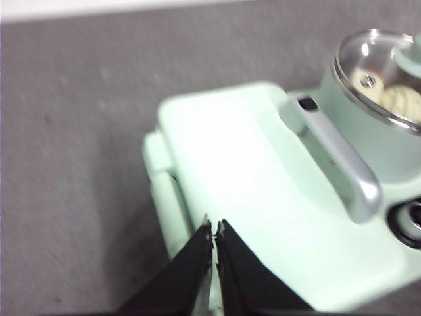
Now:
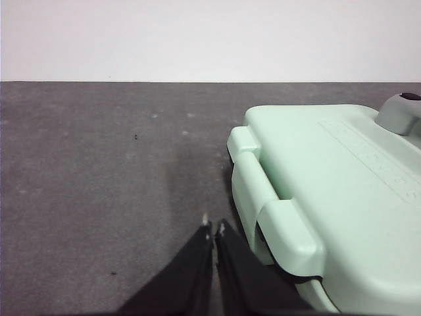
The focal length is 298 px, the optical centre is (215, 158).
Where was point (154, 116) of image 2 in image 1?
[64, 80]
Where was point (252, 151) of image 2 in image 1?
[166, 170]
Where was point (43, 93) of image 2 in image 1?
out of view
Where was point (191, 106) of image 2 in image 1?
[104, 58]
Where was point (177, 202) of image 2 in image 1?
[106, 206]
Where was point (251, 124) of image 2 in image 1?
[163, 131]
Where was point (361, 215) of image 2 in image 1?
hidden
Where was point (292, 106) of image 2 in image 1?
[204, 99]
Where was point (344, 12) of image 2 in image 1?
out of view
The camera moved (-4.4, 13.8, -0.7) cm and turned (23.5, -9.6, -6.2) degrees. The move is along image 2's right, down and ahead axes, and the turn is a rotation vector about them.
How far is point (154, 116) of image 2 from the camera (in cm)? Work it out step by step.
Same point in image 1: (64, 80)
Lens distortion: small
Without the rotation = (64, 80) rotated by (-23.5, 9.6, 6.2) degrees = (128, 193)
Parallax in y = 193 - 116 = 77 px
Pixels from centre = 193 - 158 = 35 px
Depth = (focal length × move down - pixels from centre × move ahead) / parallax = (298 × 13.8 - 35 × (-0.7)) / 77 = (4112.4 - (-24.5)) / 77 = 4136.9 / 77 = 53.7 cm
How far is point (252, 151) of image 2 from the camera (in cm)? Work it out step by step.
Same point in image 1: (166, 170)
Lens distortion: small
Without the rotation = (166, 170) rotated by (-23.5, 9.6, 6.2) degrees = (206, 298)
Parallax in y = 298 - 151 = 147 px
Pixels from centre = 298 - 158 = 140 px
Depth = (focal length × move down - pixels from centre × move ahead) / parallax = (298 × 13.8 - 140 × (-0.7)) / 147 = (4112.4 - (-98)) / 147 = 4210.4 / 147 = 28.6 cm
